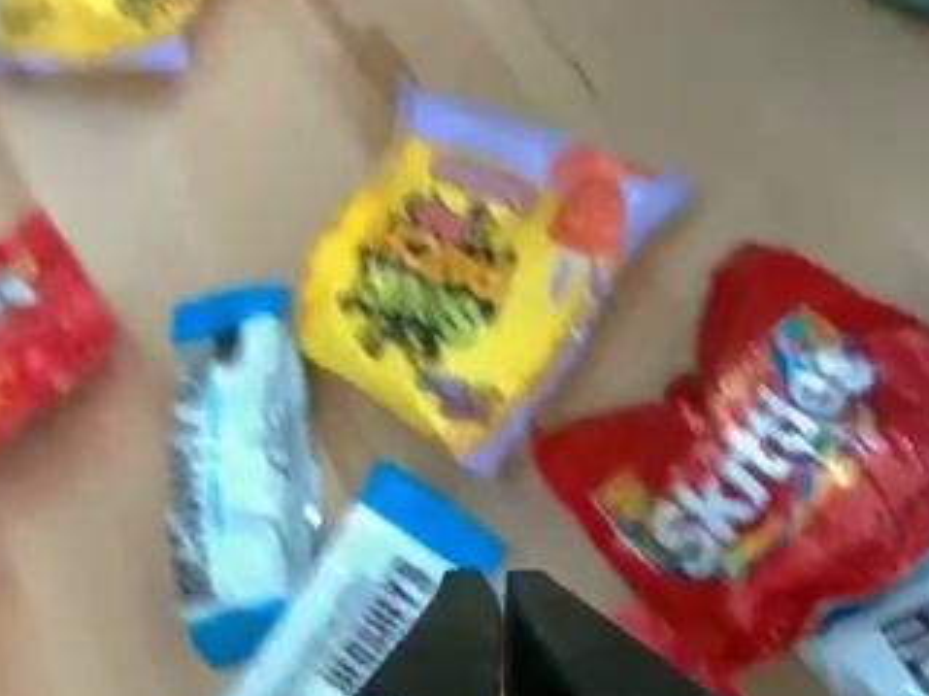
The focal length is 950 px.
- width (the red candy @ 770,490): 5.2 cm
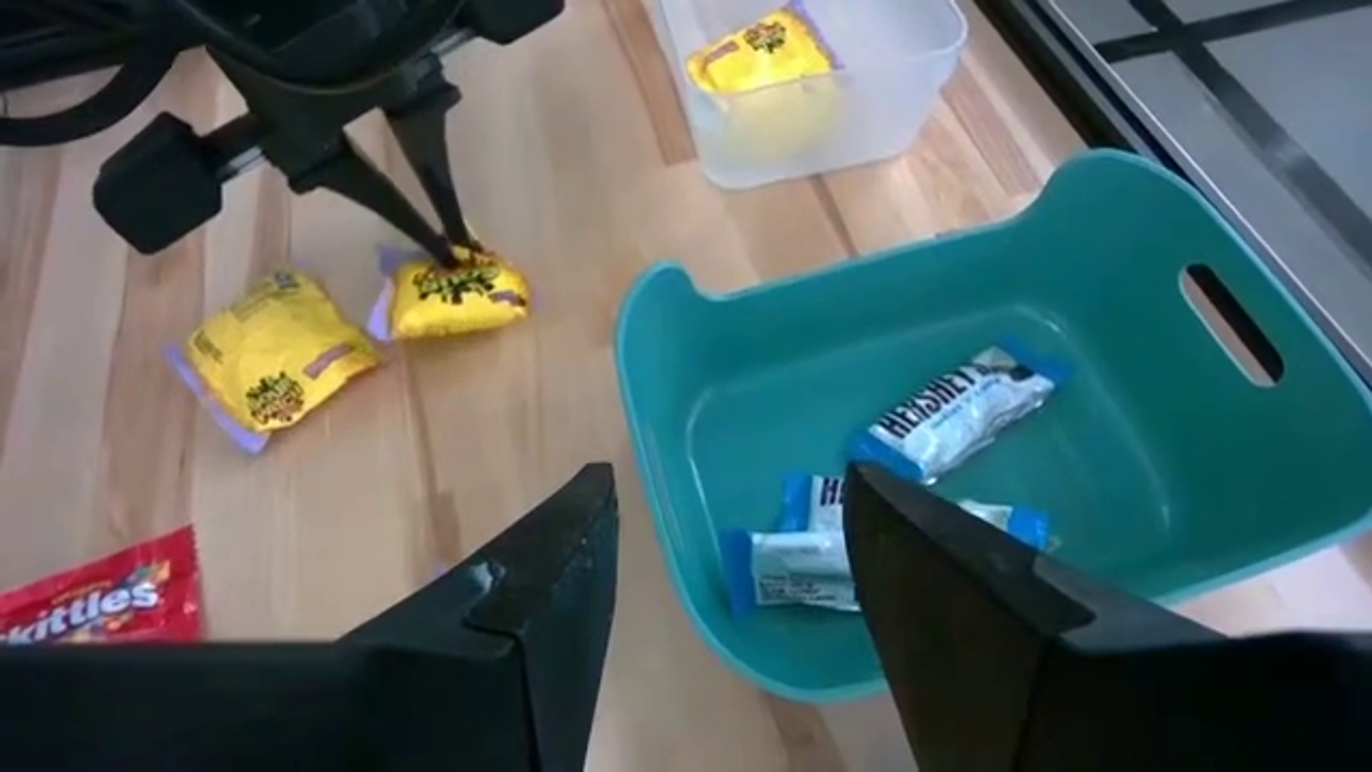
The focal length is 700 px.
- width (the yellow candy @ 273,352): 6.5 cm
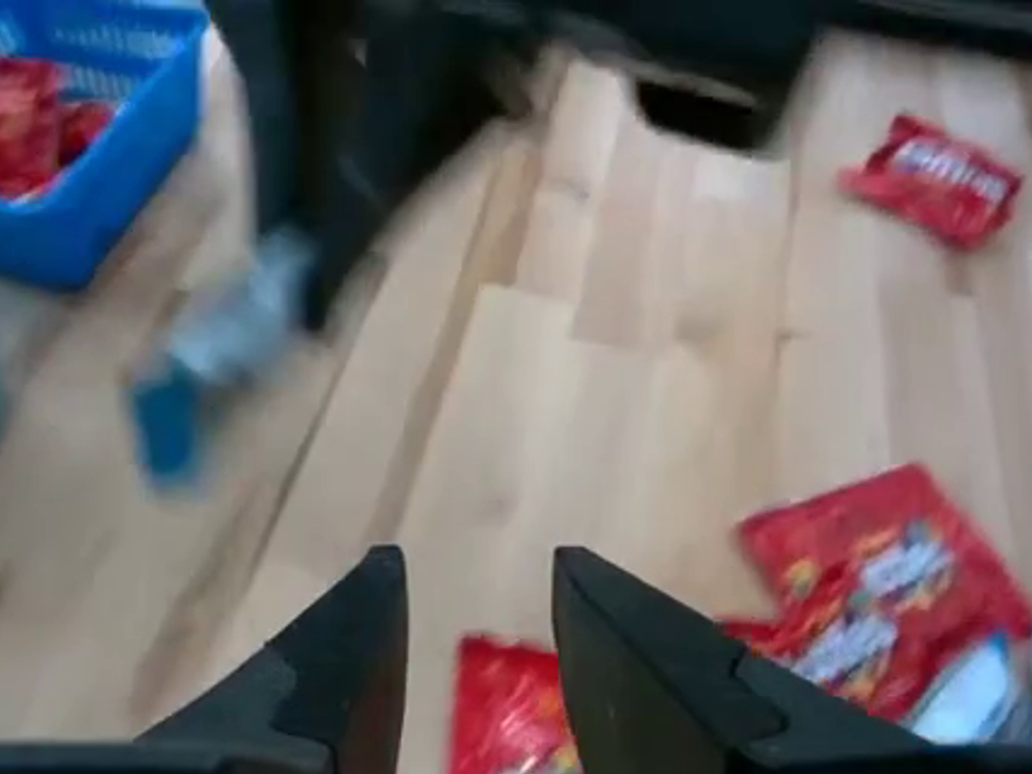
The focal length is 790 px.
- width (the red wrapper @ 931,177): 6.9 cm
